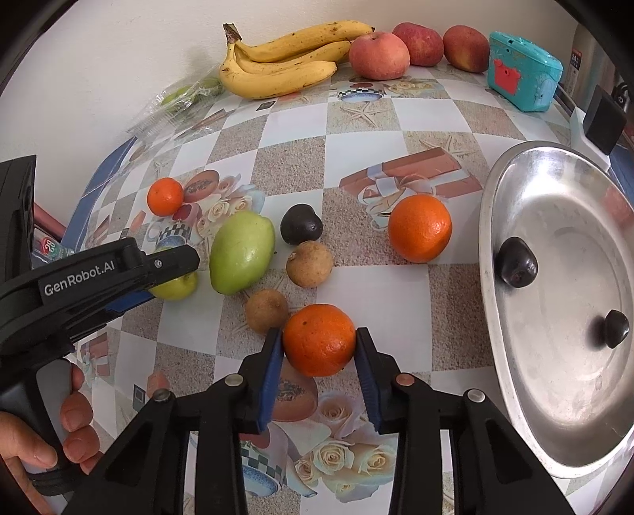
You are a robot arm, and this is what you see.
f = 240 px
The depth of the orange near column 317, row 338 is 9.4 cm.
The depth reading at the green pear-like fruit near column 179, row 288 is 14.7 cm.
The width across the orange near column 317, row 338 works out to 3.2 cm.
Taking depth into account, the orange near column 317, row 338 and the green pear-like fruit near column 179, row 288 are 10.9 cm apart.
